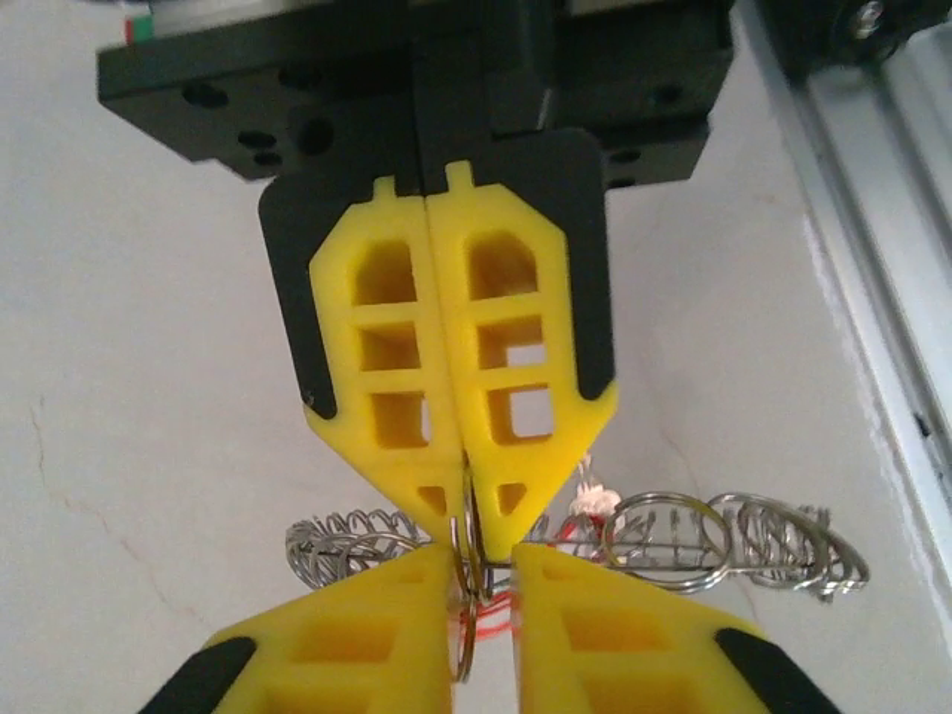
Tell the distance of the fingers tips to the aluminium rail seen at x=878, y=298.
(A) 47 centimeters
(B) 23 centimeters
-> B
